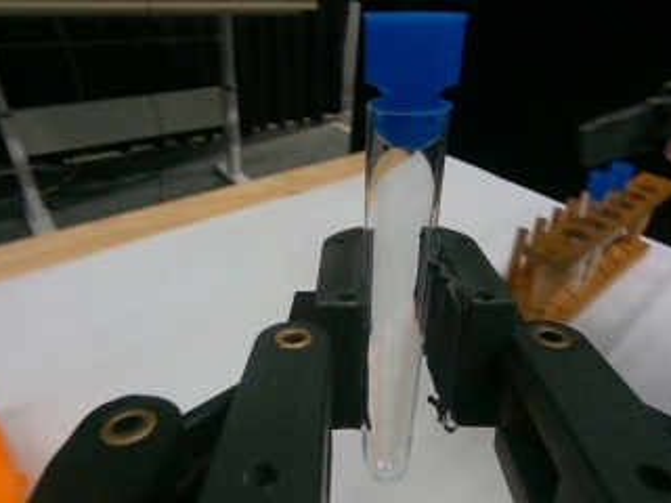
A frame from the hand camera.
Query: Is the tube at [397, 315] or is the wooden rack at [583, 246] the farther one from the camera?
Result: the wooden rack
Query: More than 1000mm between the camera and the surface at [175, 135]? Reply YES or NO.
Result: YES
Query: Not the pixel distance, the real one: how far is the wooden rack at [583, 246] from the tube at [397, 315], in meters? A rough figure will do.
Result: ~0.30m
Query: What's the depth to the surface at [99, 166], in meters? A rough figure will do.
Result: ~2.06m
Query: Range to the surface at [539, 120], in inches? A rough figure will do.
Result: ~42in
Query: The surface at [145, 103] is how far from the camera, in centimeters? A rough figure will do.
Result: ~172cm
